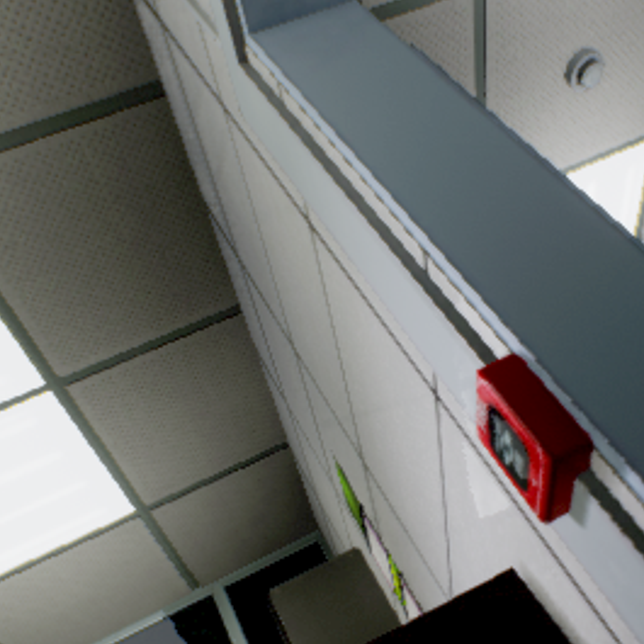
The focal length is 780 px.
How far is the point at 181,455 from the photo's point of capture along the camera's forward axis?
12.5 ft

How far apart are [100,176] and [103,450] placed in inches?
53.7

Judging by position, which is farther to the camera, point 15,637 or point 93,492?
point 15,637

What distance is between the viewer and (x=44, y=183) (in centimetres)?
275

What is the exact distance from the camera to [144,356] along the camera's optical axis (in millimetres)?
3353

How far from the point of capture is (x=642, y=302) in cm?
83

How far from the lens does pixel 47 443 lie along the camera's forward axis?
3.43 metres

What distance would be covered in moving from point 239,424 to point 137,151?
1.51 m

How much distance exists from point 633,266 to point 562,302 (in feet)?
0.33

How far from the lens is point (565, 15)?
3.16 m

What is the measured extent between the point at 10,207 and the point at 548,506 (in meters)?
2.39

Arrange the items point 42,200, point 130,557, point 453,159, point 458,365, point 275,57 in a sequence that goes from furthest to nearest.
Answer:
point 130,557, point 42,200, point 275,57, point 453,159, point 458,365

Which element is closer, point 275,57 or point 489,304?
point 489,304

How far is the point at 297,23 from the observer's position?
1400 mm

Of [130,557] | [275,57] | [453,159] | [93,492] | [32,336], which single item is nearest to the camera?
[453,159]

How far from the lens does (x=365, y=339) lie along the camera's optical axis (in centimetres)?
148

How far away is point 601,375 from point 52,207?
2386mm

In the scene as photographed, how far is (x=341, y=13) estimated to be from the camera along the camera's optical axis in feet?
4.60

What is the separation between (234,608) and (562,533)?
4014 mm

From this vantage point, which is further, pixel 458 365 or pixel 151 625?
pixel 151 625

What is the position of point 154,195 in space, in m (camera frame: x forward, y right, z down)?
(2.93, -0.58, -0.43)

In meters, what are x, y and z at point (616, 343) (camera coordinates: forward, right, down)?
(0.80, 0.31, 0.02)

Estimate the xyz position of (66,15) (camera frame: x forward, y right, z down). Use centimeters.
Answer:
(247, -72, -86)
